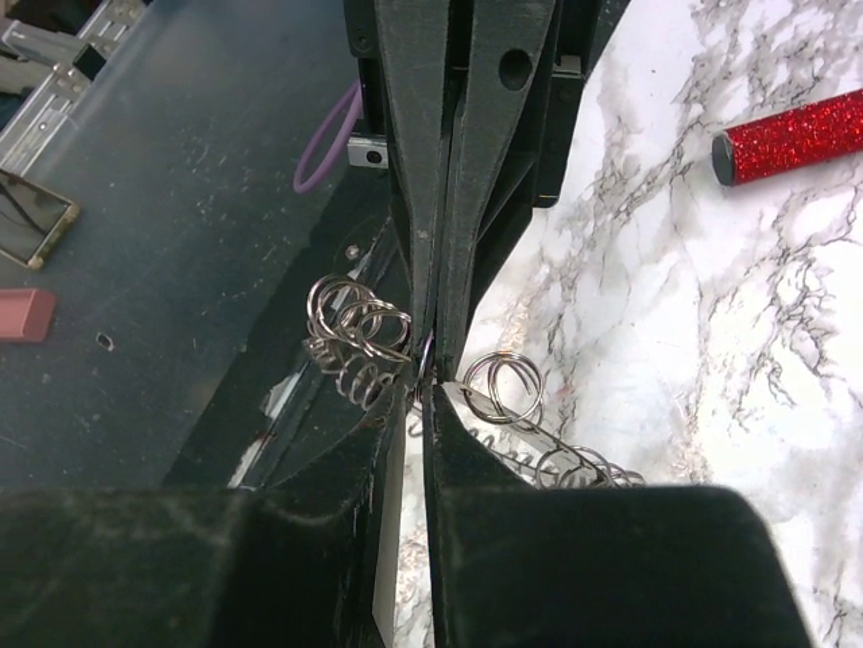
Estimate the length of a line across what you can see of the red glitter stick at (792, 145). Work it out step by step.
True span ≈ 3.6 cm
Edges: (783, 113), (798, 166)
Span in pixels = sqrt((798 - 783)^2 + (166 - 113)^2) = 55 px
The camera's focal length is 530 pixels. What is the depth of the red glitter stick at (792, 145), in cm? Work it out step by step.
Distance = focal length * true span / span in pixels = 530 * 3.6 / 55 = 34.7 cm
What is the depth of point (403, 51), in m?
0.132
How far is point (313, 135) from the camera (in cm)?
48.8
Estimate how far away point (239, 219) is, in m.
0.479
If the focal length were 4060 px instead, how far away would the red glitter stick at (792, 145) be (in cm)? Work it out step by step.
Distance = focal length * true span / span in pixels = 4060 * 3.6 / 55 = 265.7 cm
